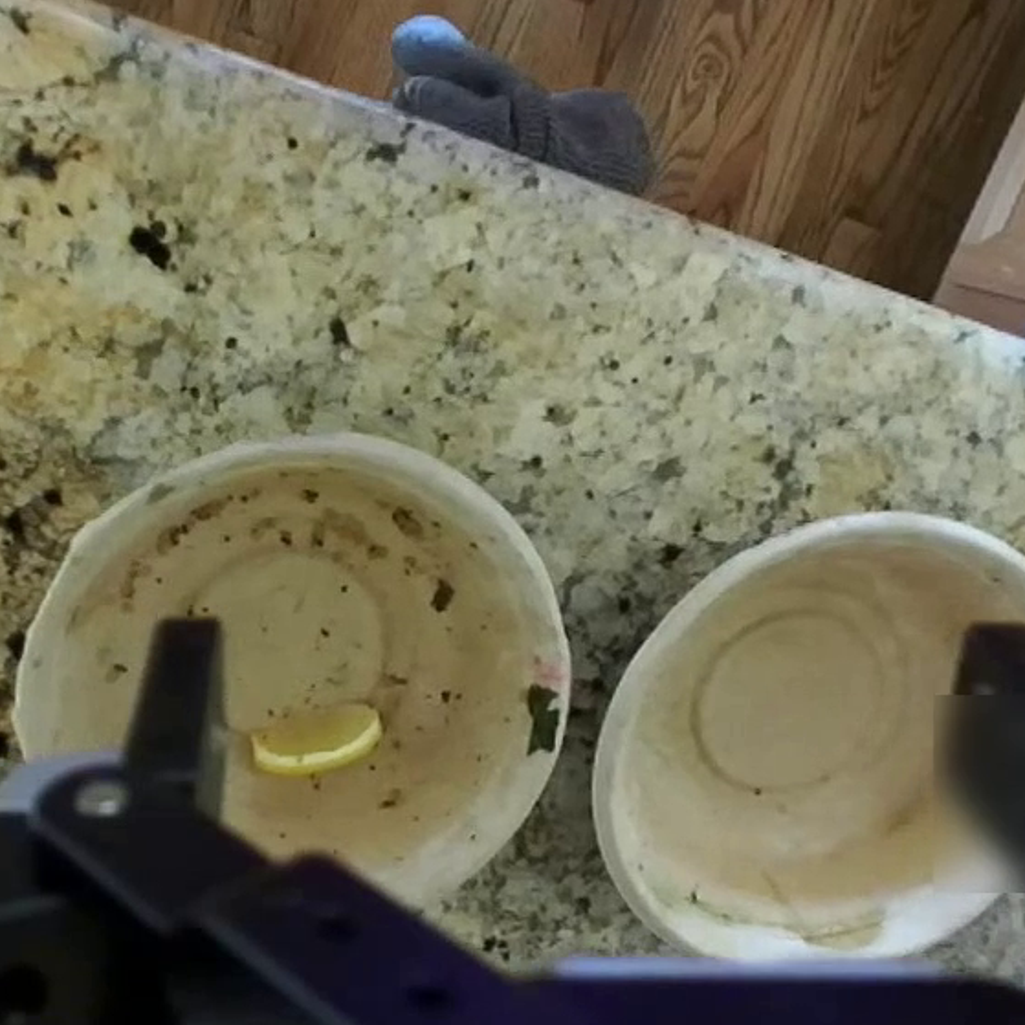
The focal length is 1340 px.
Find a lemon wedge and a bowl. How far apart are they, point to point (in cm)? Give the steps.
Lemon wedge: pixel (312, 741), depth: about 56.5 cm
Bowl: pixel (362, 567), depth: about 54.6 cm
Offset in the image plane: about 7.6 cm
Depth offset = 56.5 - 54.6 = 1.9 cm
Straight-line distance = sqrt(offset in the image plane^2 + depth offset^2) = sqrt(7.6^2 + 1.9^2) = 7.8 cm
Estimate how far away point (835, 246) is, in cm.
155.3
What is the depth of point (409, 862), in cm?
55.0
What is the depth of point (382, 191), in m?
0.505
